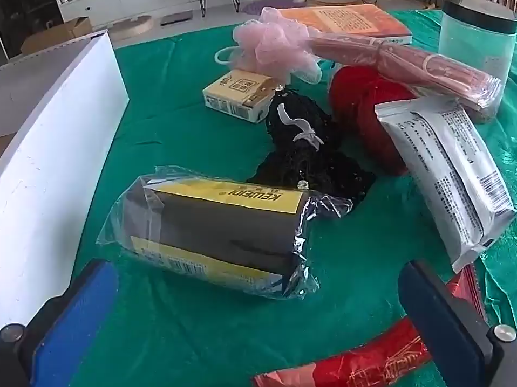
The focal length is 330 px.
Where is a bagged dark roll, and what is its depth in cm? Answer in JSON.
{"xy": [219, 232], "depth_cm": 17.4}
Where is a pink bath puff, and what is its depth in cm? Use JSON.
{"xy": [279, 45], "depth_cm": 33.8}
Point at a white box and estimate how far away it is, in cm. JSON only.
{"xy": [35, 184], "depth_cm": 19.2}
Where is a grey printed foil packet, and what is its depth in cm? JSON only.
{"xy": [446, 172], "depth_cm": 19.9}
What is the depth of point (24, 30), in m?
2.53
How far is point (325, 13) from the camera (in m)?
0.50
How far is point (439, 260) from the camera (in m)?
0.19
